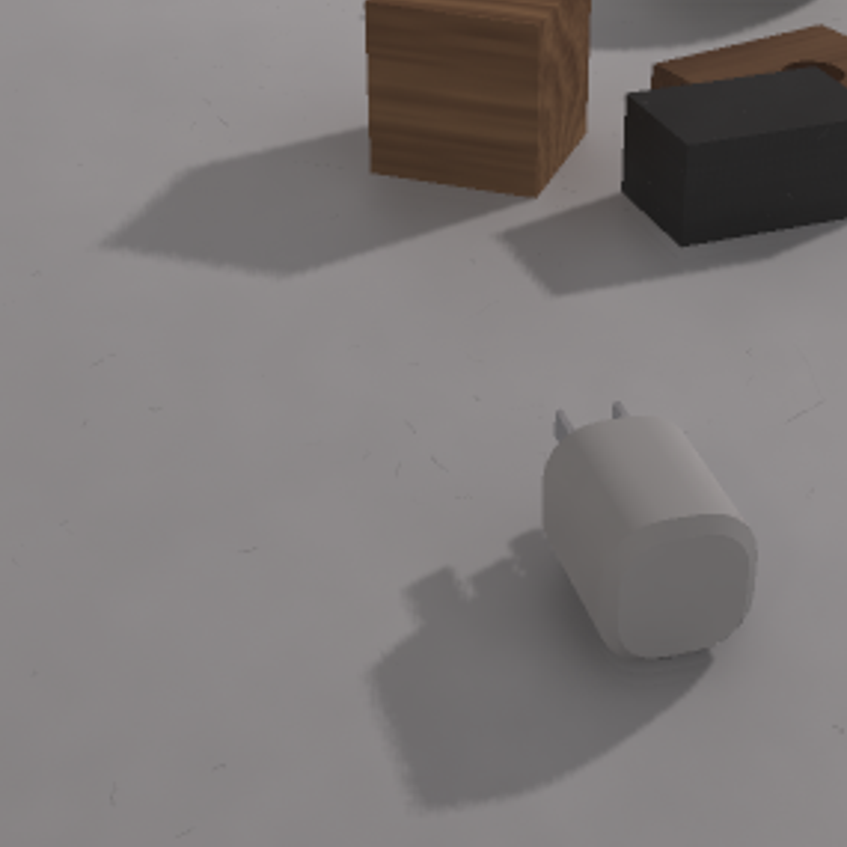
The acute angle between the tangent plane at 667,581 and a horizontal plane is 90 deg.
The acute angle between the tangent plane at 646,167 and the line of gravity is 0 deg.
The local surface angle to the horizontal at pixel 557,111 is 90 deg.
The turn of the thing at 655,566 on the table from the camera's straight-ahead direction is 14 deg.
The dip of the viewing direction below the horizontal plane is 31 deg.
